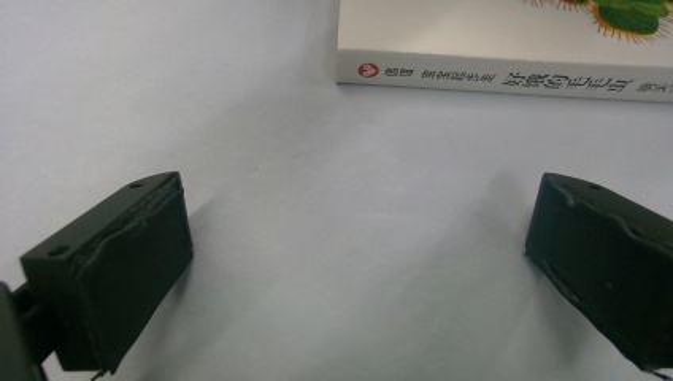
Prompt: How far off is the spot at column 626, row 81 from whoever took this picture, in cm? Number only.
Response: 11

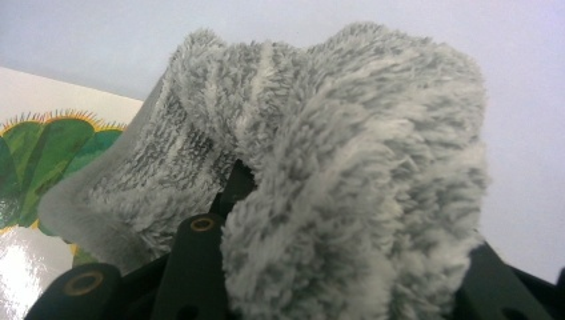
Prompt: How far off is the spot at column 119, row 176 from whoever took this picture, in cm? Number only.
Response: 11

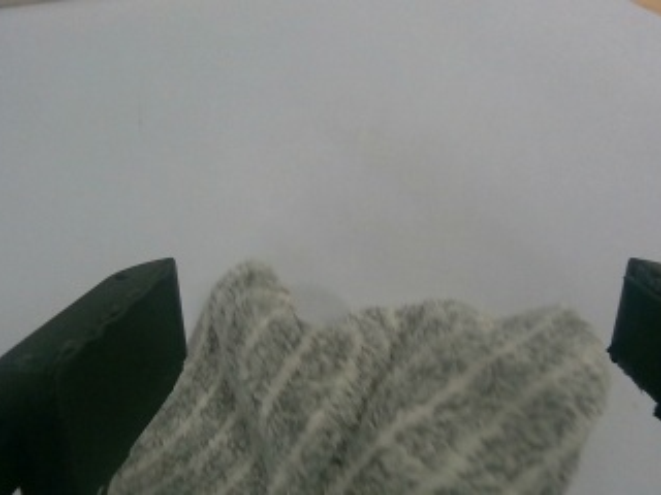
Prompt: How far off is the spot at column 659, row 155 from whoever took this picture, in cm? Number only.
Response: 23

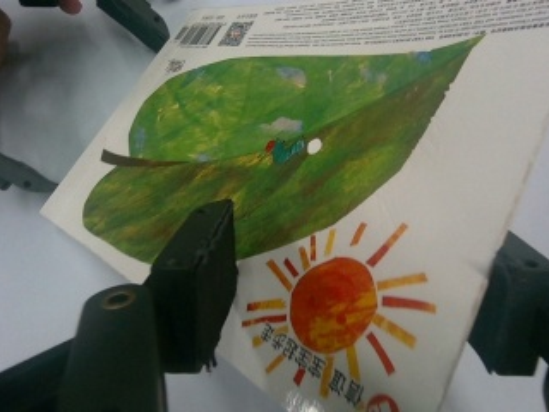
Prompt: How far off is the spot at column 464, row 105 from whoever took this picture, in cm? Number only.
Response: 8

